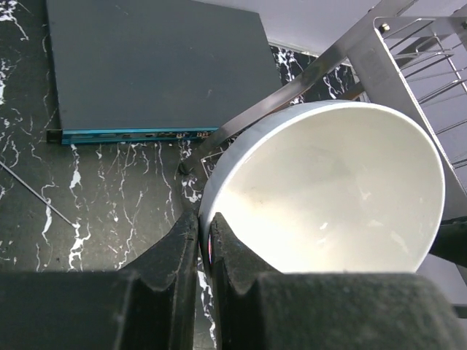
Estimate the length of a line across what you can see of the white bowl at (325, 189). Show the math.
Actual size ≈ 11.3 cm
Opposite edges: (206, 187), (444, 187)
Size in the image = 444 - 206 = 238 px
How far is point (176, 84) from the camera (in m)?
0.555
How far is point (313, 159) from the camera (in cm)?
17.7
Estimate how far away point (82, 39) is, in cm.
50.0
